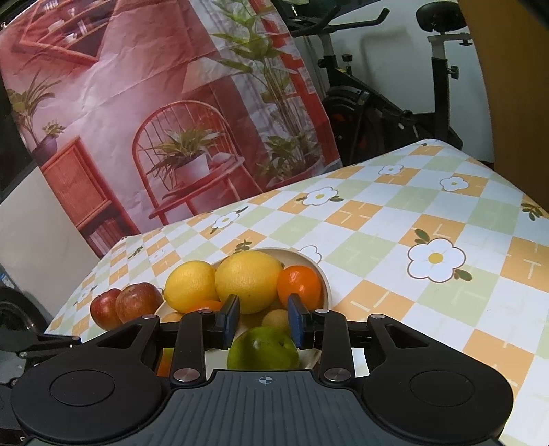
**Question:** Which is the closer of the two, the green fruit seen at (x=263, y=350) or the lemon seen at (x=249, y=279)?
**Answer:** The green fruit

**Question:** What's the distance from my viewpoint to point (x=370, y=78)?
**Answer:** Roughly 1153 mm

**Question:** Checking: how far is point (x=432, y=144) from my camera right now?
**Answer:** Roughly 375 mm

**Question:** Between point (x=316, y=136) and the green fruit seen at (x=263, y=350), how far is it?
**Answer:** Roughly 1229 mm

